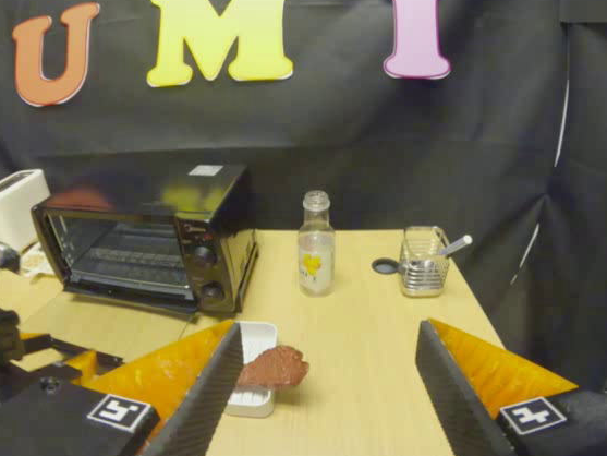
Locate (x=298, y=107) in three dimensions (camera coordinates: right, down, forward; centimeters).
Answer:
(-1.5, -30.8, 75.5)

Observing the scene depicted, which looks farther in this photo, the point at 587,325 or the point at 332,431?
the point at 587,325

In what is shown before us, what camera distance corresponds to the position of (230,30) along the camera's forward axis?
680mm

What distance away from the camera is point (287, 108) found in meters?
0.758

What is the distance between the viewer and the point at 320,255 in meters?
0.532

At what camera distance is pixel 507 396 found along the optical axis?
8.0 cm

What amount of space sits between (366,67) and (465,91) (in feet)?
0.823

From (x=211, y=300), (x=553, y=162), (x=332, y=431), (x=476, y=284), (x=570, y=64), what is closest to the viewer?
(x=332, y=431)

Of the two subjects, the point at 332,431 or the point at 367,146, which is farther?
the point at 367,146

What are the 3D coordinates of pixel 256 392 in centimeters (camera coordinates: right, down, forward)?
(-5.8, 22.1, 37.2)

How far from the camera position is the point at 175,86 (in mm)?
734

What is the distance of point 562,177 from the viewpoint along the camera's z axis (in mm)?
737

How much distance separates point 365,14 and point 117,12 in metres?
0.621

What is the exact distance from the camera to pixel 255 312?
531 millimetres

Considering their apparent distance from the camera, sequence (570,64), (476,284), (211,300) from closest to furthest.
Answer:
(211,300) → (570,64) → (476,284)

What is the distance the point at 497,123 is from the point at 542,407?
86.6cm

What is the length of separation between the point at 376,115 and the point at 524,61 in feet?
1.427

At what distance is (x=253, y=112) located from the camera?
764 mm

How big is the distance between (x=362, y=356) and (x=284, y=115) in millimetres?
597

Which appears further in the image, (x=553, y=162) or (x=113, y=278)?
(x=553, y=162)

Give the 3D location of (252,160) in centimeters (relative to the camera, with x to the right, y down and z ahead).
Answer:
(-12.2, -17.8, 81.2)

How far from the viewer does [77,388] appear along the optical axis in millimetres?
75

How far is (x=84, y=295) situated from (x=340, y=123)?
0.670 metres
